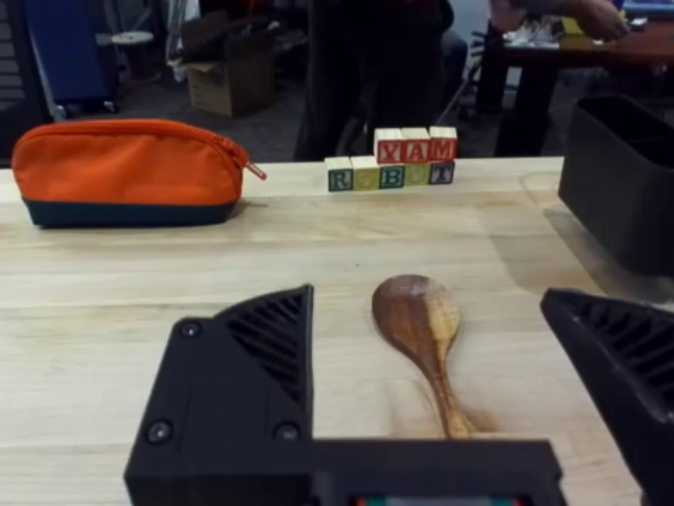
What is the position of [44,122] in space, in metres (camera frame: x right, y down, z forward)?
(-0.701, -0.311, 1.197)

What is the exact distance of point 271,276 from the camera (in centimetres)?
46.8

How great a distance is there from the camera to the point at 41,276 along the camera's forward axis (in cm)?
46.4

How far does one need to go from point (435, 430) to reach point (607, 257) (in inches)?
10.75

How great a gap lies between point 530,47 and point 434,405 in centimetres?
141.2

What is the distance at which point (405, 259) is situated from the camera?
493mm

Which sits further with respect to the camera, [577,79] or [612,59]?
[577,79]

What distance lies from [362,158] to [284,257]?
0.181 metres

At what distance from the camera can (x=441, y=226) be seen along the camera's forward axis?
539mm

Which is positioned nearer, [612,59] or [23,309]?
[23,309]

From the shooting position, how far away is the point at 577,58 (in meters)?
1.489

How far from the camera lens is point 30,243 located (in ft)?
1.661

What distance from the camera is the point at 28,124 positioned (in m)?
1.199

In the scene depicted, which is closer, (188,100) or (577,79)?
(188,100)

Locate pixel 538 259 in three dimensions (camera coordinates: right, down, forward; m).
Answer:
(0.191, 0.006, 0.495)

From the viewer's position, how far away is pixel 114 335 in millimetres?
405

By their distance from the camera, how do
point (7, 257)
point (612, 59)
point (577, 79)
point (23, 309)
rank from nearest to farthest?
point (23, 309) < point (7, 257) < point (612, 59) < point (577, 79)

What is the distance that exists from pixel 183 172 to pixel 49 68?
3.054 m

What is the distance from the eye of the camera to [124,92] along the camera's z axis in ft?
11.289

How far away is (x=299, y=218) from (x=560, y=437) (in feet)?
1.059

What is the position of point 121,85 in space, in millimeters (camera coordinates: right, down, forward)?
(-1516, -1180, 3545)

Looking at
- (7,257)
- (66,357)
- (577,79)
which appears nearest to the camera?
(66,357)

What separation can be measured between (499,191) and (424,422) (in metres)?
0.339
